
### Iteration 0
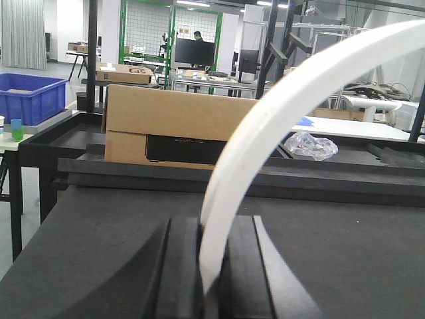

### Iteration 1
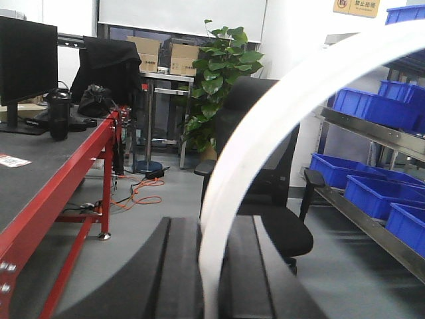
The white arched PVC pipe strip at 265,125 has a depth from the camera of 8 cm.
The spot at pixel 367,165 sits 261 cm from the camera.
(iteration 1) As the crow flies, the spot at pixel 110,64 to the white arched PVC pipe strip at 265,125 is 247 cm.
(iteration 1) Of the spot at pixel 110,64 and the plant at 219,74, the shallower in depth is the spot at pixel 110,64.
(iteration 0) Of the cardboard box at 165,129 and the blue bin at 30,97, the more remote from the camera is the blue bin.
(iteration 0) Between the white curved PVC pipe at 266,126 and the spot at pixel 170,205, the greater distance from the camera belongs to the spot at pixel 170,205.
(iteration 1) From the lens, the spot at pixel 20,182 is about 96 cm away.
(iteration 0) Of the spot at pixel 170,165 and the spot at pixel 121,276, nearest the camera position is the spot at pixel 121,276.
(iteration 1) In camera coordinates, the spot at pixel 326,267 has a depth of 207 cm.
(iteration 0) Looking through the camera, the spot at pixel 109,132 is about 95 cm away.
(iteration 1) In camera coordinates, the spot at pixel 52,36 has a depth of 167 cm.
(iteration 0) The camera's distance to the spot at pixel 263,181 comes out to 101 cm.
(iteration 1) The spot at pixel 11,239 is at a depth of 69 cm.
